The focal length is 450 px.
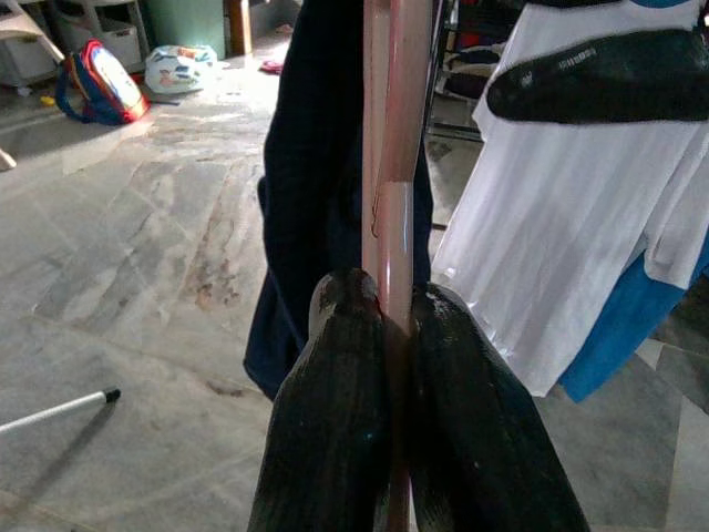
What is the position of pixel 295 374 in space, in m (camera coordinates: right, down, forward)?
(-0.010, 0.016, 0.065)

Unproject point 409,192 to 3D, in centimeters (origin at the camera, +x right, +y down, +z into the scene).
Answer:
(0.9, -1.4, 8.4)

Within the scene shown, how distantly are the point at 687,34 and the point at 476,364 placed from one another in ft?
0.512

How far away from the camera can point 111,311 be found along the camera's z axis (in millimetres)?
1076

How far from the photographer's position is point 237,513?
778mm

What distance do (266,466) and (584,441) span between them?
105.4 centimetres

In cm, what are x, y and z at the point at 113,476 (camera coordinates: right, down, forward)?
(-44.4, 37.6, 80.4)

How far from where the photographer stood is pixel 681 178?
0.661 m

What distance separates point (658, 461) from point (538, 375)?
280 mm

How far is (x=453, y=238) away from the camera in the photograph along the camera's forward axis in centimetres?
115.1

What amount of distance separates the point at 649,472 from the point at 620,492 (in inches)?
3.45

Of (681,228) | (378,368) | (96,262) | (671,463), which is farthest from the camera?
(96,262)

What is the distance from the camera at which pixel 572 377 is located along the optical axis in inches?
38.92

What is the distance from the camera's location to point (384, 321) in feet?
0.254

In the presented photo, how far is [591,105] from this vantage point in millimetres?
161

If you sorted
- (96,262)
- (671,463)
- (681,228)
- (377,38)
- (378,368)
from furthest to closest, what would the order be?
(96,262) → (671,463) → (681,228) → (377,38) → (378,368)

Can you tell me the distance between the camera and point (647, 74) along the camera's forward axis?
0.152 meters

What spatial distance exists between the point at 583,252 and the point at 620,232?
0.250 feet

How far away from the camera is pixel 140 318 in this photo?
3.505 feet

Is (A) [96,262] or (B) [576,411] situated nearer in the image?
(B) [576,411]

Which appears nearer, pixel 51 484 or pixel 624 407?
pixel 51 484

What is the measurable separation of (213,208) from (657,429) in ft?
4.313

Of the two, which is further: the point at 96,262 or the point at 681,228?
the point at 96,262
